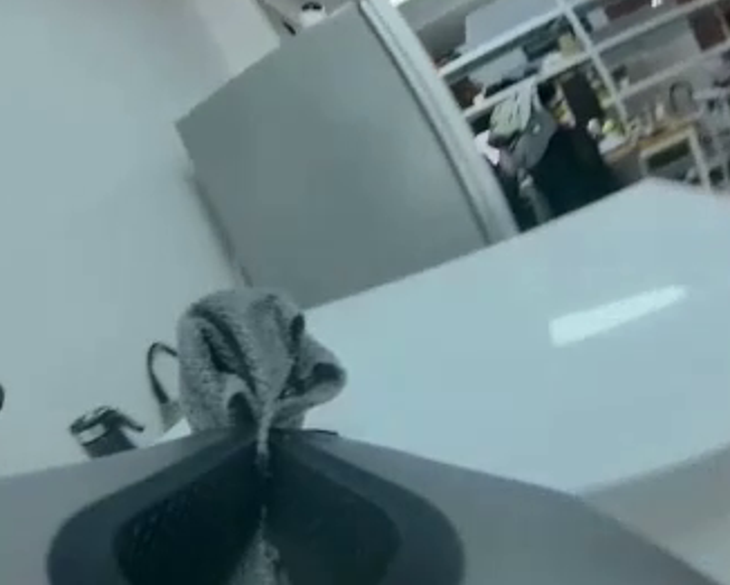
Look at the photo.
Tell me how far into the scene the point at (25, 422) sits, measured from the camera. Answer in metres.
0.314 m
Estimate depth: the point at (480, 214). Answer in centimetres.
64.0 cm
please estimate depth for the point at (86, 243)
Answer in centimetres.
48.6 cm
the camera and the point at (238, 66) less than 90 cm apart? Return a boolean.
false
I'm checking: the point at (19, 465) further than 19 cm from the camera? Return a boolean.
true
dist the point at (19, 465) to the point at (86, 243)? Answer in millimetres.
409 mm
